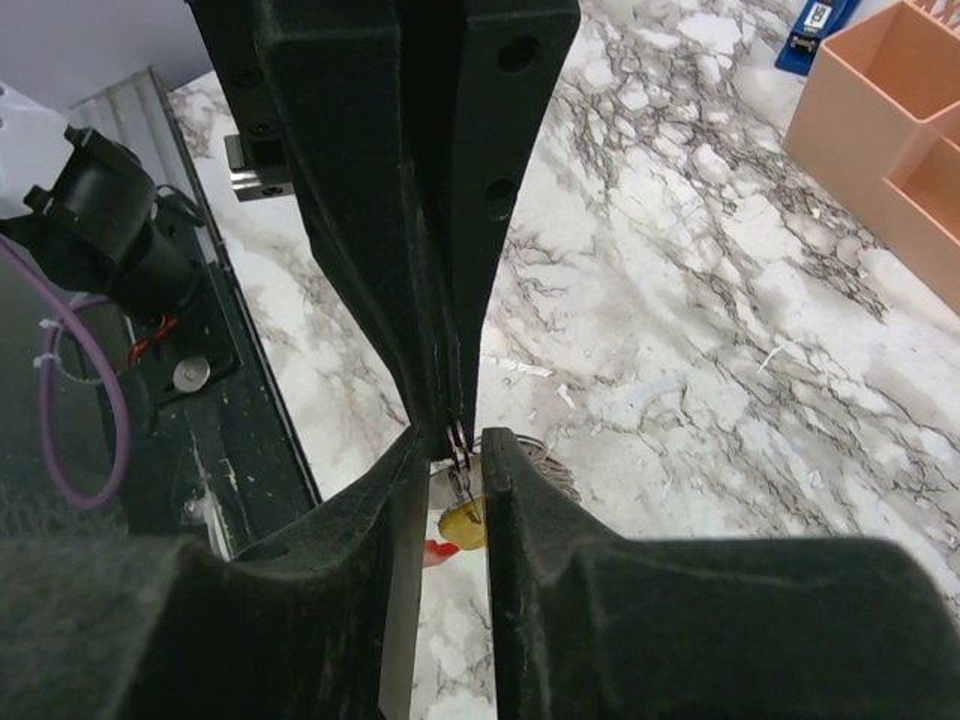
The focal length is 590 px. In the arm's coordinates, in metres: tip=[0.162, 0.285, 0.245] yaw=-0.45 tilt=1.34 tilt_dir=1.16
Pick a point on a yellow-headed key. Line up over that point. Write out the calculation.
Yellow-headed key: pixel (462, 521)
Where the gripper would land: (466, 452)
Error right in the image ≈ -0.004 m
Error up in the image ≈ -0.015 m
Image right, in the arm's axes = (cos(yaw), sin(yaw)) = (cos(-0.45), sin(-0.45)) = (0.900, -0.435)
Image up, in the arm's axes = (-sin(yaw), cos(yaw)) = (0.435, 0.900)
Move = error right × image right + error up × image up = -0.004 × (0.900, -0.435) + (-0.015) × (0.435, 0.900) = (-0.010, -0.012) m
Goal = tip + move = (0.162, 0.285) + (-0.010, -0.012) = (0.152, 0.273) m
Length of the move = √((-0.010)² + (-0.012)²) = 0.016 m
Lined up already (within 0.02 m)? 0.016 < 0.02, so yes
